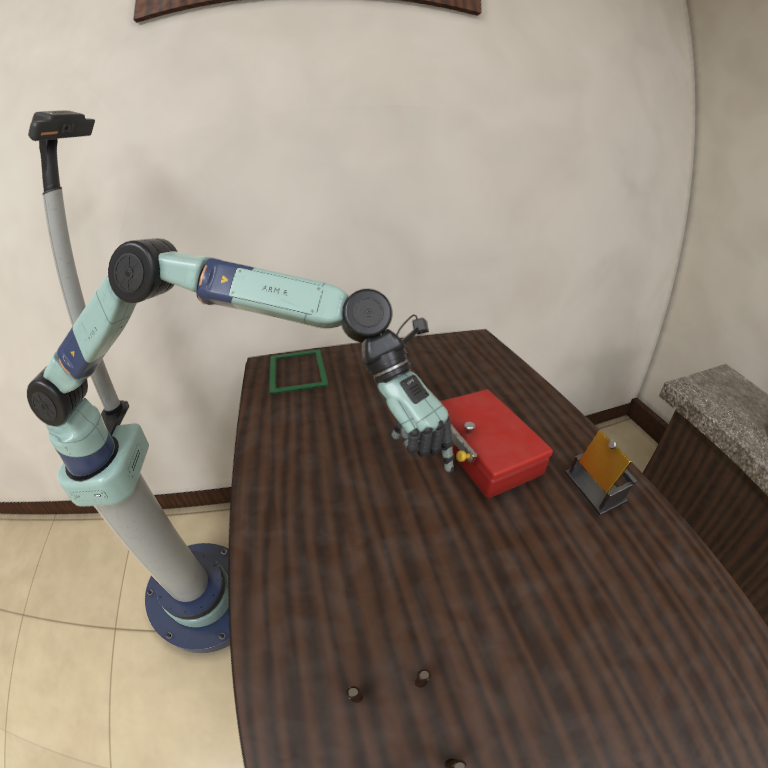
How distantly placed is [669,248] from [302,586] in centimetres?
221.4

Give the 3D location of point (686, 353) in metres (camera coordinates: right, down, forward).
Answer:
(1.780, -0.179, 1.554)

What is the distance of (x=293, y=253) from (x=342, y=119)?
0.453 metres

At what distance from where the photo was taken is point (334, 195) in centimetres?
97.7

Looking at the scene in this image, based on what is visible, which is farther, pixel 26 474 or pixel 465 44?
pixel 26 474

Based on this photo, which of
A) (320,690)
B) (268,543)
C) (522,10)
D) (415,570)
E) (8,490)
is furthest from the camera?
(8,490)

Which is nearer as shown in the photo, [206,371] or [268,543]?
[268,543]

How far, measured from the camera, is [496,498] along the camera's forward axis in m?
0.580

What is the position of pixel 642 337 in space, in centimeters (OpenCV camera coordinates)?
(152.7, -27.5, 170.2)

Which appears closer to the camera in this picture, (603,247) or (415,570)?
(415,570)

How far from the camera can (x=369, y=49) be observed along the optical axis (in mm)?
736

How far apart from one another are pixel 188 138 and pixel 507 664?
4.481 ft

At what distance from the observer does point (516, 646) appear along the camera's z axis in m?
0.354

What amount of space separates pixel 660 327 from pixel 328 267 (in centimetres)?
198.5

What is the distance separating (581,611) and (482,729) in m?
0.220

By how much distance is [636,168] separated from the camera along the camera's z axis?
1131 millimetres

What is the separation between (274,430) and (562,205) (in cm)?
131.7

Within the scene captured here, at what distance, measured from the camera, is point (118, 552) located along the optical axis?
117.8cm

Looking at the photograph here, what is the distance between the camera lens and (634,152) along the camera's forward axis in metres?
1.085

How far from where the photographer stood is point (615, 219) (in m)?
1.252

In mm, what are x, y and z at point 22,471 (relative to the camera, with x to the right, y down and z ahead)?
(-1837, 445, 1092)

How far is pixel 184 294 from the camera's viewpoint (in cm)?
100.3

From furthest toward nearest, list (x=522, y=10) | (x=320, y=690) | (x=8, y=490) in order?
(x=8, y=490) > (x=522, y=10) > (x=320, y=690)
